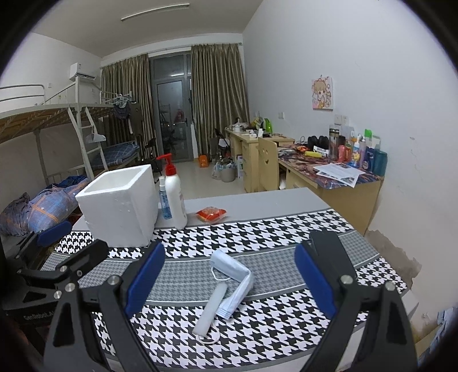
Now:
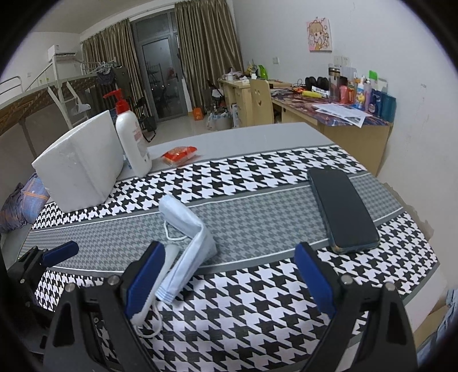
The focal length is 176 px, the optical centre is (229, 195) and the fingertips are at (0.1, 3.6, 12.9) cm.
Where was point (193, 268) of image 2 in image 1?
[242, 298]
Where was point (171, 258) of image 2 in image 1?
[223, 291]
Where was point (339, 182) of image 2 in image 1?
[331, 239]
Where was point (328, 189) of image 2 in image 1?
[323, 245]
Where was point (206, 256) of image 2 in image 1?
[249, 290]
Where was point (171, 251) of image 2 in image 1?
[222, 287]
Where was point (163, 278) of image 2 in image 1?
[219, 303]
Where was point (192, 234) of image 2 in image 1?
[238, 276]
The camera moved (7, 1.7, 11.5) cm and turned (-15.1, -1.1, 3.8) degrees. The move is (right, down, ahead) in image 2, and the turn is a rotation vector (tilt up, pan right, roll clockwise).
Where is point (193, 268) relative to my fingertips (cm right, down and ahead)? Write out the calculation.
In image 1: (242, 298)
Lens distortion: too large to triangulate
Depth ≈ 16.0 cm
Right of the camera ≈ -3.5 cm
Down from the camera ≈ 7.3 cm
Offset = (right, down, depth) − fingertips = (-3.5, 7.3, 16.0) − (0.1, 3.6, 12.9) = (-3.6, 3.7, 3.1) cm
Between the fingers? no
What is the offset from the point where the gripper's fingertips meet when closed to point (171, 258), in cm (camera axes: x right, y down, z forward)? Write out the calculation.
In image 1: (223, 291)
Lens distortion: too large to triangulate
Depth ≈ 18.5 cm
Right of the camera ≈ -6.7 cm
Down from the camera ≈ 7.3 cm
Offset = (right, down, depth) − fingertips = (-6.7, 7.3, 18.5) − (0.1, 3.6, 12.9) = (-6.8, 3.7, 5.6) cm
Between the fingers? no
